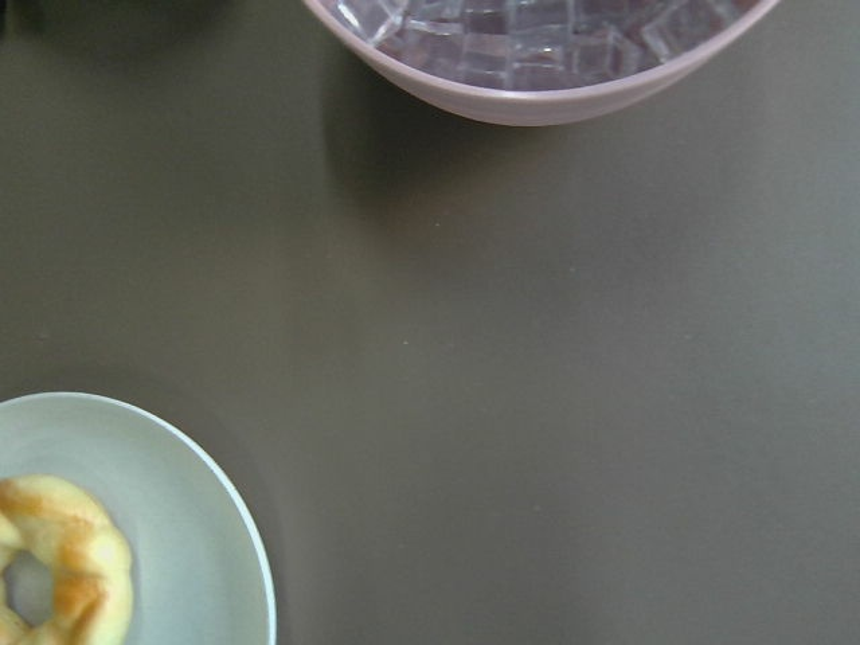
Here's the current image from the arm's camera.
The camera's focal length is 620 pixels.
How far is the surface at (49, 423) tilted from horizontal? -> 18°
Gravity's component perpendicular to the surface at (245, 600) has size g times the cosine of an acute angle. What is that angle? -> 4°
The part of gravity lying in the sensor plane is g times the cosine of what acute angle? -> 83°
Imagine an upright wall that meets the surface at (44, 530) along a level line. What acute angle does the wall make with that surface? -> 87°
